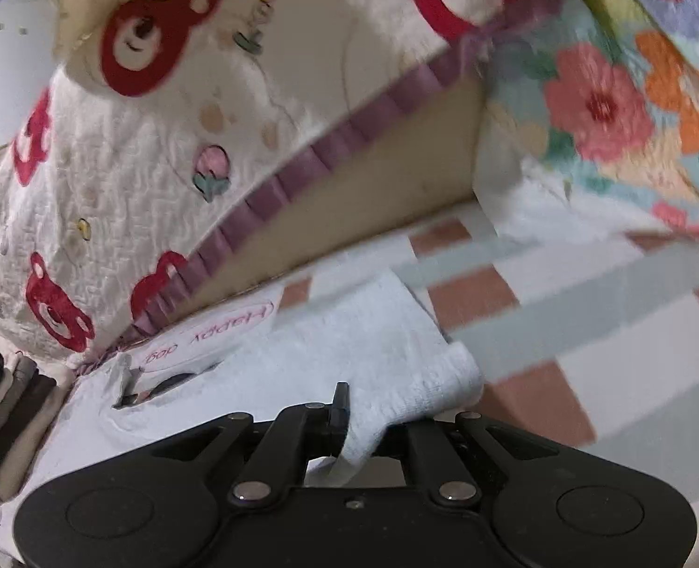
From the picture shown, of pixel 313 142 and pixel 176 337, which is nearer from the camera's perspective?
pixel 313 142

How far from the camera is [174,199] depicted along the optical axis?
18.69 inches

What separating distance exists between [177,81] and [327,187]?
28.0 cm

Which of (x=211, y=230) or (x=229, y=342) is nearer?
(x=229, y=342)

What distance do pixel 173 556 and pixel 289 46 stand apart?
1.590 feet

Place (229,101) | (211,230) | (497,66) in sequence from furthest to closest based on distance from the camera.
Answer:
(211,230)
(229,101)
(497,66)

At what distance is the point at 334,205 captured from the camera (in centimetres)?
48.4

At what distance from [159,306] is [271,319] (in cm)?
28.8

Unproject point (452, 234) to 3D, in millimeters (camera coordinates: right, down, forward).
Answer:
(125, -62, 407)

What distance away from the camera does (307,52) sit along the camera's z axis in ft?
1.209

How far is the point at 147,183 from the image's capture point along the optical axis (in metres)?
0.462

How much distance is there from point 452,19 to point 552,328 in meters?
0.360

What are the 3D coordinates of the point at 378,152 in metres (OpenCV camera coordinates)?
(0.037, -0.175, 0.436)

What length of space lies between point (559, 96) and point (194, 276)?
606mm

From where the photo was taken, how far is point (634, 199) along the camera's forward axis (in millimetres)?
267

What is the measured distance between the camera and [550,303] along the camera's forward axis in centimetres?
24.5

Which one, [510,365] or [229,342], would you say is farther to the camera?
[229,342]

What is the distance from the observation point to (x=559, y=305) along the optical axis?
239mm

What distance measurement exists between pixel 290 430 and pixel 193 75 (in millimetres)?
499

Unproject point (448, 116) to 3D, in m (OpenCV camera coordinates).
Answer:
(0.128, -0.221, 0.402)

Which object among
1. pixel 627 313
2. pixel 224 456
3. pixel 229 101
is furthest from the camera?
pixel 229 101

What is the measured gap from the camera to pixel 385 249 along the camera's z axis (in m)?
0.449

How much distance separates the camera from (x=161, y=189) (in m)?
0.467
